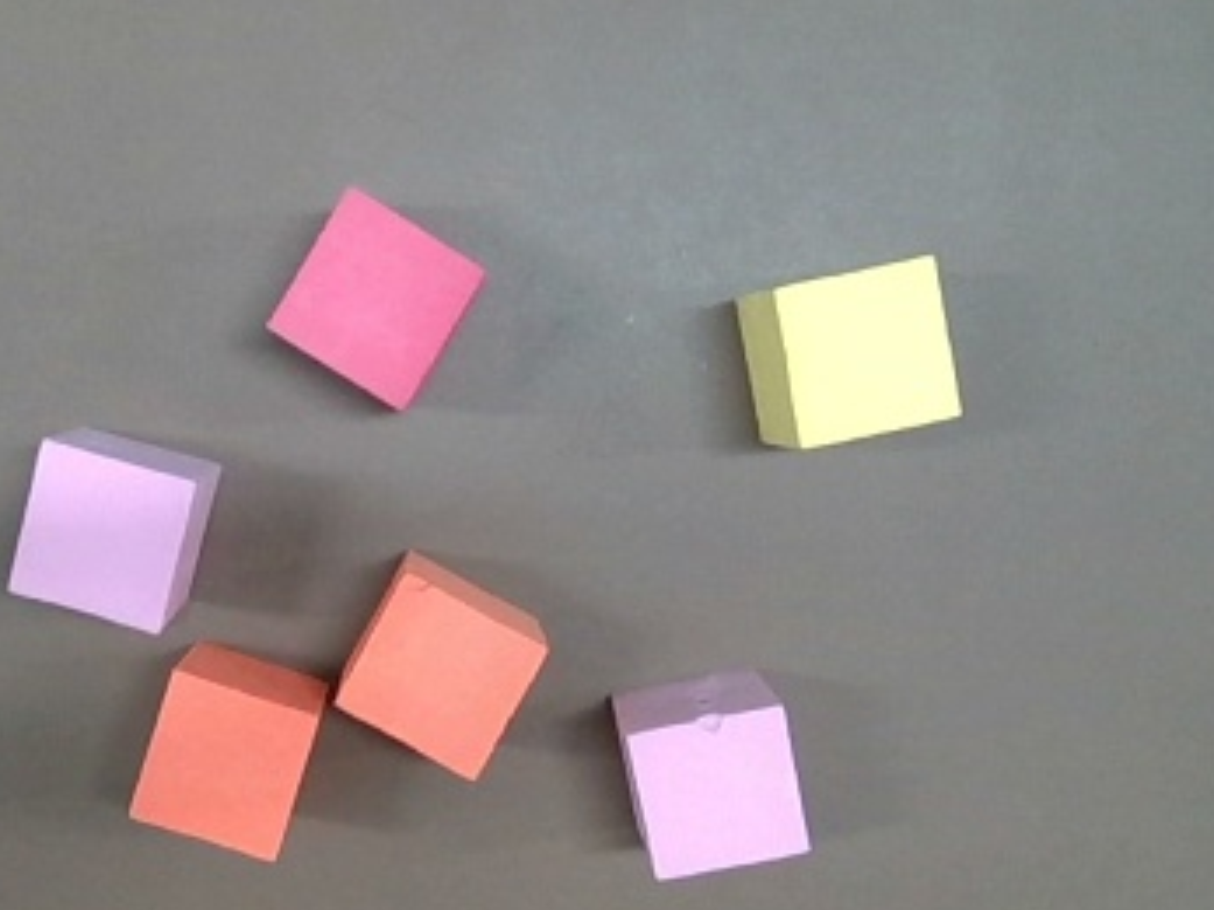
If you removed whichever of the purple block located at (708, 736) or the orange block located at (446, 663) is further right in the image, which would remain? the orange block
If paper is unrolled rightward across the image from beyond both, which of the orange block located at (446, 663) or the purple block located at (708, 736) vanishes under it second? the purple block
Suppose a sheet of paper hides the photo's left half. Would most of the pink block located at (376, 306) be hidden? yes
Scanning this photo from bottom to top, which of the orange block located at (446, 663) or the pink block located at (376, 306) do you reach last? the pink block
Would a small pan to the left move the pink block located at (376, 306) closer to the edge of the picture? no
